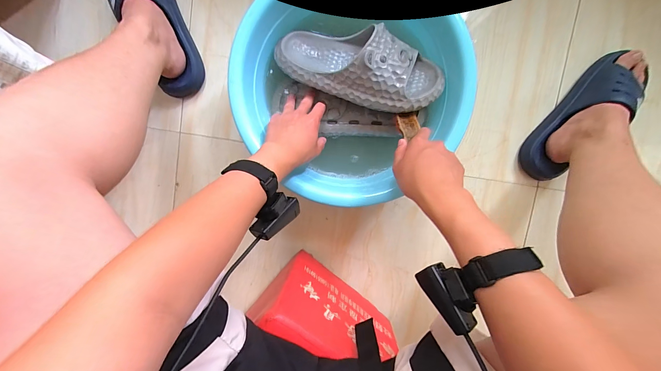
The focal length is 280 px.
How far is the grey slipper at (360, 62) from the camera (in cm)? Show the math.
Edges: (287, 34), (442, 92)
Actual span across the view: about 28.2 cm
Span in the image = sqrt((442 - 287)^2 + (92 - 34)^2) = 165 px
Depth = focal length * actual span / span in the image = 280 * 28.2 / 165 = 47.9 cm
